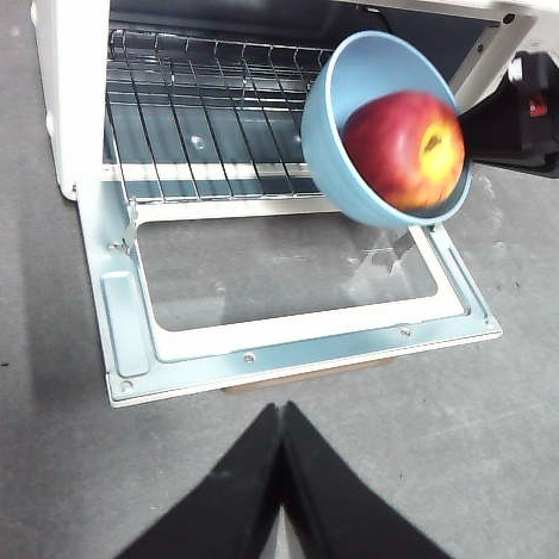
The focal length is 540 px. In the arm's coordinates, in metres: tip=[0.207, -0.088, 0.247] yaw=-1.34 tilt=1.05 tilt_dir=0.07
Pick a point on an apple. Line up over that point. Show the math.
Apple: pixel (404, 140)
Spot straight below the gripper: below the image
Error right in the image: about 0.100 m
Error up in the image: about 0.234 m
Image right, in the arm's axes = (cos(yaw), sin(yaw)) = (cos(-1.34), sin(-1.34)) = (0.229, -0.973)
Image up, in the arm's axes = (-sin(yaw), cos(yaw)) = (0.973, 0.229)
Move = error right * image right + error up * image up = 0.100 * (0.229, -0.973) + 0.234 * (0.973, 0.229) = (0.251, -0.044) m
New position = tip + move = (0.207, -0.088) + (0.251, -0.044) = (0.458, -0.132) m
Length of the move = sqrt(0.251^2 + (-0.044)^2) = 0.255 m
Lined up before the move (within 0.02 m)? 0.255 >= 0.02, so no
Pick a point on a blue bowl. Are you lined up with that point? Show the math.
Blue bowl: pixel (372, 64)
Spot straight below the gripper: below the image
Error right in the image: about 0.082 m
Error up in the image: about 0.302 m
Image right, in the arm's axes = (cos(yaw), sin(yaw)) = (cos(-1.34), sin(-1.34)) = (0.229, -0.973)
Image up, in the arm's axes = (-sin(yaw), cos(yaw)) = (0.973, 0.229)
Move = error right * image right + error up * image up = 0.082 * (0.229, -0.973) + 0.302 * (0.973, 0.229) = (0.313, -0.011) m
New position = tip + move = (0.207, -0.088) + (0.313, -0.011) = (0.520, -0.099) m
Length of the move = sqrt(0.313^2 + (-0.011)^2) = 0.313 m
Lined up (within 0.02 m)? 0.313 >= 0.02, so no
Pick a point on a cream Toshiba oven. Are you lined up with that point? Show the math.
Cream Toshiba oven: pixel (231, 277)
Spot straight below the gripper: below the image
Error right in the image: about 0.017 m
Error up in the image: about 0.217 m
Image right, in the arm's axes = (cos(yaw), sin(yaw)) = (cos(-1.34), sin(-1.34)) = (0.229, -0.973)
Image up, in the arm's axes = (-sin(yaw), cos(yaw)) = (0.973, 0.229)
Move = error right * image right + error up * image up = 0.017 * (0.229, -0.973) + 0.217 * (0.973, 0.229) = (0.215, 0.033) m
New position = tip + move = (0.207, -0.088) + (0.215, 0.033) = (0.422, -0.055) m
Length of the move = sqrt(0.215^2 + 0.033^2) = 0.218 m
Lined up (within 0.02 m)? 0.218 >= 0.02, so no
